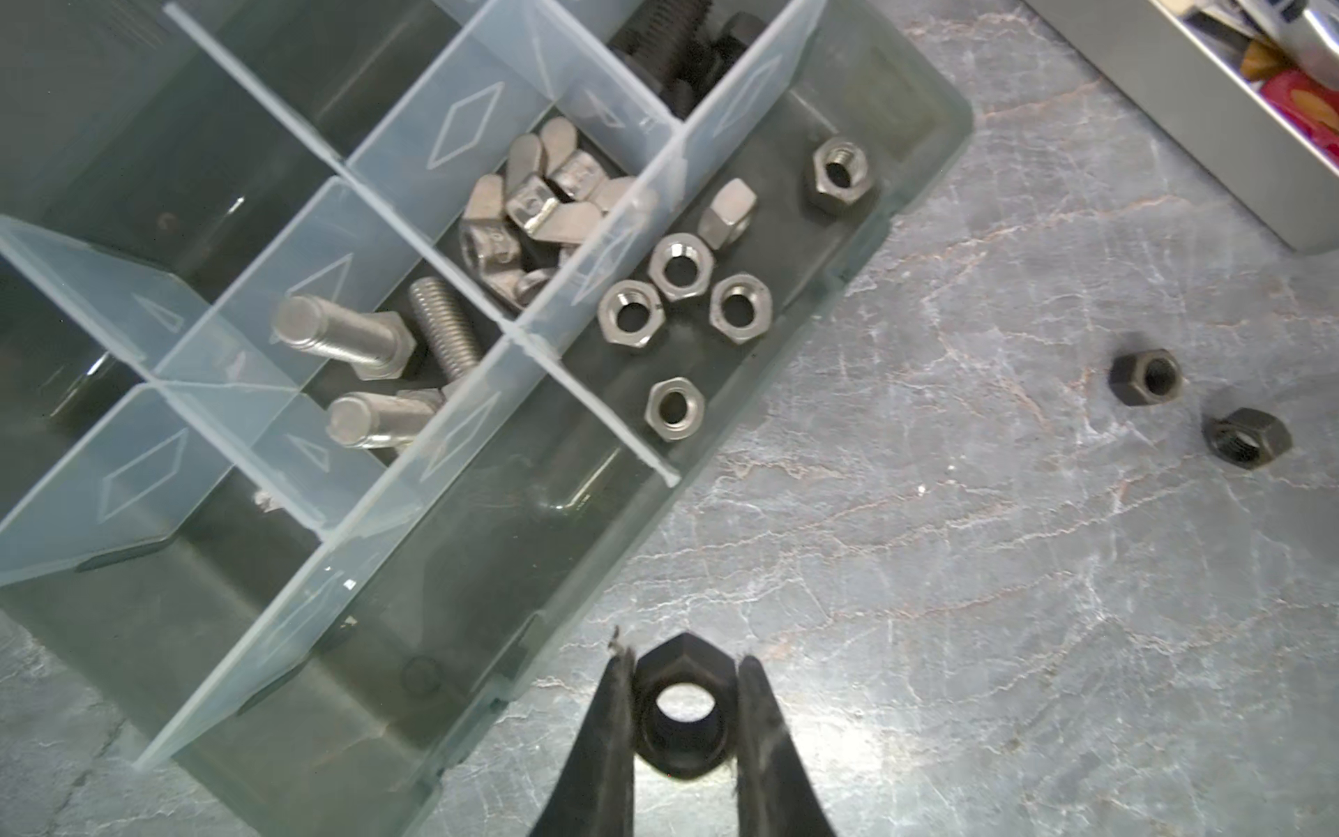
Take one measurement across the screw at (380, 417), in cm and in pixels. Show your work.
True size ≈ 1.5 cm
Endpoints: (379, 447), (382, 395)
Apparent size = sqrt((382 - 379)^2 + (447 - 395)^2) = 52 px
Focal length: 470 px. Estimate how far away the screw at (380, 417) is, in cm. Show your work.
Distance from the camera = focal length * true size / apparent size = 470 * 1.5 / 52 = 13.6 cm
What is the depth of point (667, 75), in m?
0.159
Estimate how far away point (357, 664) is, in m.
0.179
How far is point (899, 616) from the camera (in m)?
0.196
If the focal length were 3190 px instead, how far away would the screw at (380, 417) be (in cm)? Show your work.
Distance from the camera = focal length * true size / apparent size = 3190 * 1.5 / 52 = 92.0 cm
